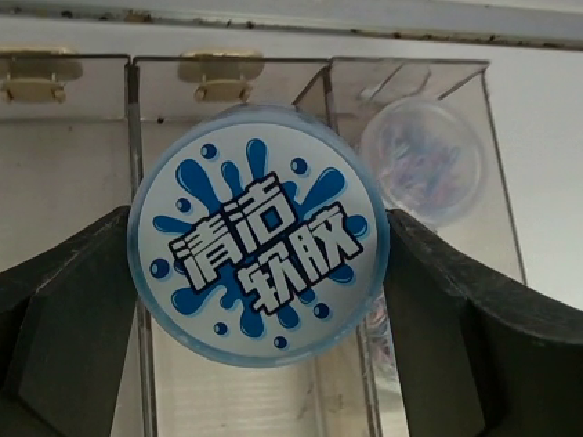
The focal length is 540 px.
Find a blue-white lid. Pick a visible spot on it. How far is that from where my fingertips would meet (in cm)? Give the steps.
Where the fingertips would meet: pixel (261, 219), depth: about 14.9 cm
Blue-white lid: pixel (259, 231), depth: about 13.0 cm
Forward = object depth - fingertip depth = 13.0 - 14.9 = -1.9 cm
Right of the fingertips: about 0.0 cm
Down from the fingertips: about 0.1 cm
Straight-line distance = sqrt(forward^2 + right^2 + down^2) = sqrt((-1.9)^2 + 0.0^2 + 0.1^2) = 1.9 cm
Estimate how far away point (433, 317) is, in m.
0.10
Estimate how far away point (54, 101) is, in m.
0.23
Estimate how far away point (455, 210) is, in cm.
23.5
